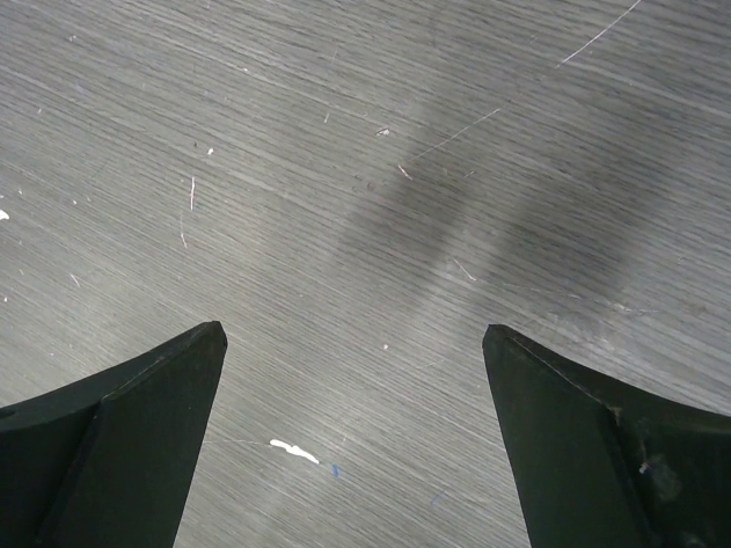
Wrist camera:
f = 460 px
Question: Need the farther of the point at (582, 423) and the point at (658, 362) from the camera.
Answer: The point at (658, 362)

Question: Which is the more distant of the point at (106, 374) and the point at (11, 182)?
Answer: The point at (11, 182)

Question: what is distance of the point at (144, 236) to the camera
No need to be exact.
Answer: 247 mm

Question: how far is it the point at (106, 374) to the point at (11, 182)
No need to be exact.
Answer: 247 mm

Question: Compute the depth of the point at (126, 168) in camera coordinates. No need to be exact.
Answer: 237 mm

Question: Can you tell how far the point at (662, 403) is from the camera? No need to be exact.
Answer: 82 mm

